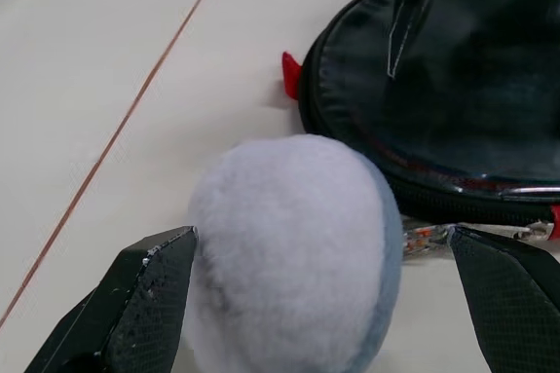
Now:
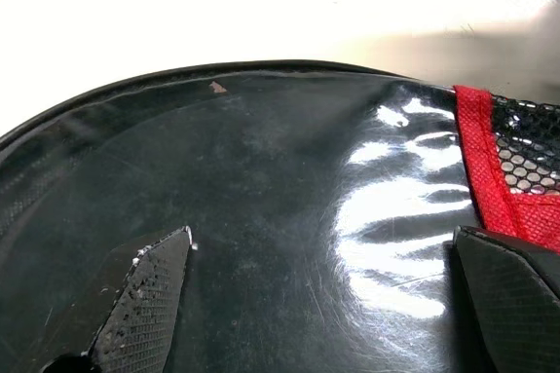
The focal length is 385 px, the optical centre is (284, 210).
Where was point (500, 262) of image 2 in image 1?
on the gripper
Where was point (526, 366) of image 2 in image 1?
on the gripper
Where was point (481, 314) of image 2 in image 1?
on the gripper
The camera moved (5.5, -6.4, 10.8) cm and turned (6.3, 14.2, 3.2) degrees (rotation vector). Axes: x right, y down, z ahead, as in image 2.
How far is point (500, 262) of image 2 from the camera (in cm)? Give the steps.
Same point in image 1: it moves with the camera, so can't triangulate
Estimated depth ~ 7.9 cm
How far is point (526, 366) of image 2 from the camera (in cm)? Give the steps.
Same point in image 1: it moves with the camera, so can't triangulate
Estimated depth ~ 7.0 cm
